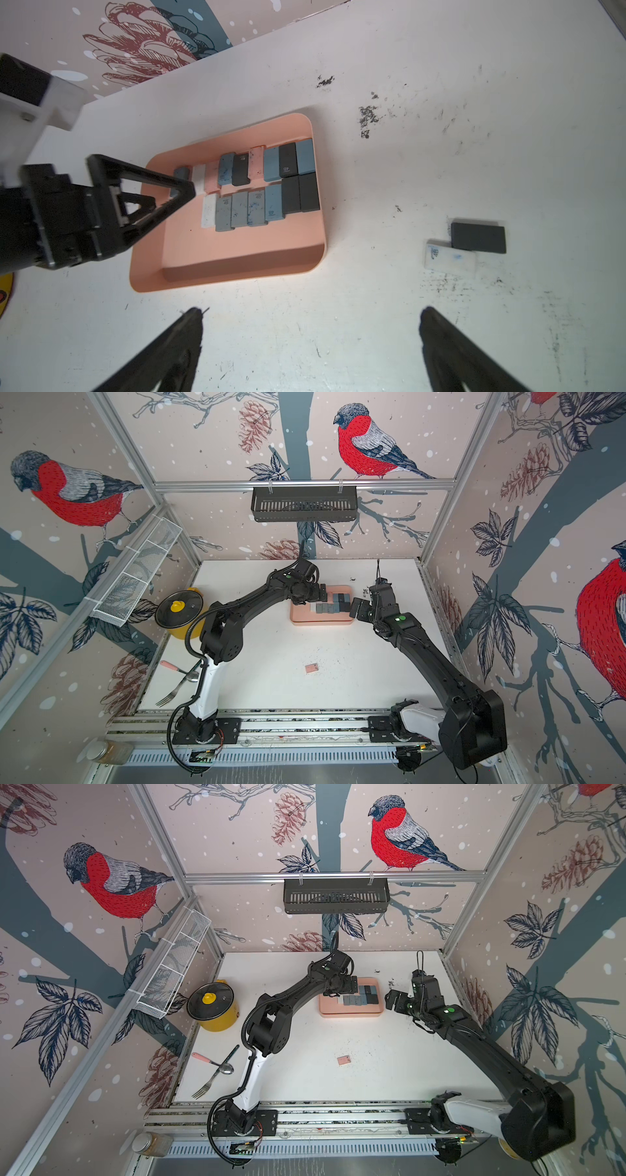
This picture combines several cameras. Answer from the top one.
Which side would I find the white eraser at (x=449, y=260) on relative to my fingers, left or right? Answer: right
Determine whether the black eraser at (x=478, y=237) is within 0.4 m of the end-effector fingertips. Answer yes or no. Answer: yes
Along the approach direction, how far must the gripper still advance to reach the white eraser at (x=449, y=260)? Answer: 0.110 m
